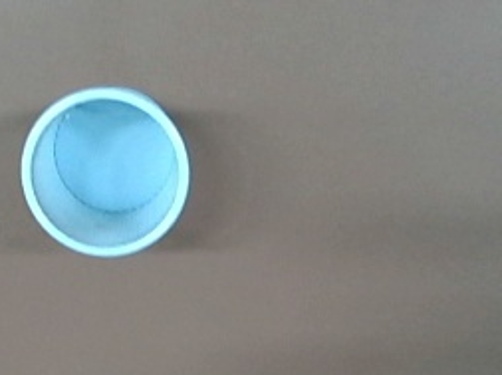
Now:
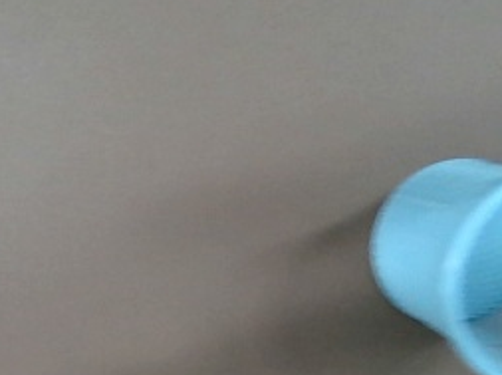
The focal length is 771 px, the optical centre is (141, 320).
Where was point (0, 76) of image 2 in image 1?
out of view
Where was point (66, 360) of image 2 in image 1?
out of view
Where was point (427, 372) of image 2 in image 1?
hidden
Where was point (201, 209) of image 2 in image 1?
out of view
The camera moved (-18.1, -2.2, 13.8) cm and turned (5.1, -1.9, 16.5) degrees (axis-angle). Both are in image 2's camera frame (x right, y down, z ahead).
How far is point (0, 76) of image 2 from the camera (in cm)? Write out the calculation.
In image 1: out of view, so can't triangulate
Depth by eye ≈ 35.6 cm
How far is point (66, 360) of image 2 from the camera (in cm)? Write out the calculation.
In image 1: out of view, so can't triangulate
Depth by eye ≈ 39.0 cm
